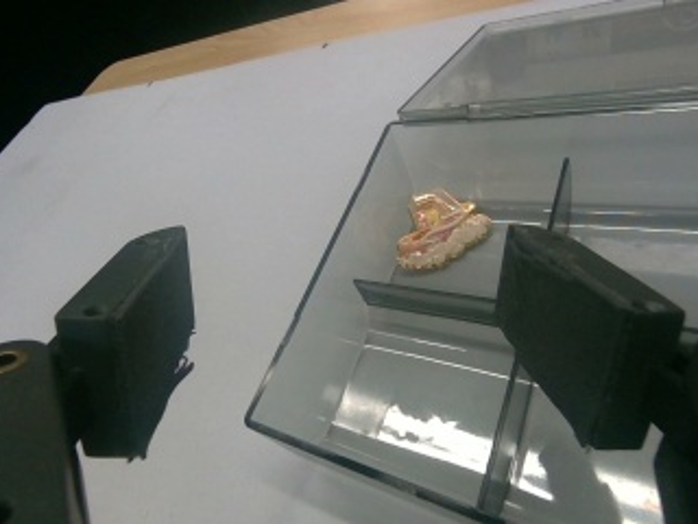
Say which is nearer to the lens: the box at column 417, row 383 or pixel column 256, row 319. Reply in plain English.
Going with the box at column 417, row 383.
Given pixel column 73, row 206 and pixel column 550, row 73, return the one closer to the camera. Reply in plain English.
It's pixel column 550, row 73.
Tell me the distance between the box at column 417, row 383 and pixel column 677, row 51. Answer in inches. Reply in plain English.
My estimate is 7.2 inches.
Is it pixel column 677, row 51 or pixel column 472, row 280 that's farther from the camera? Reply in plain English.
Probably pixel column 677, row 51.
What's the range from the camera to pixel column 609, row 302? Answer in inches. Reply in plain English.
The camera is 2.9 inches from pixel column 609, row 302.
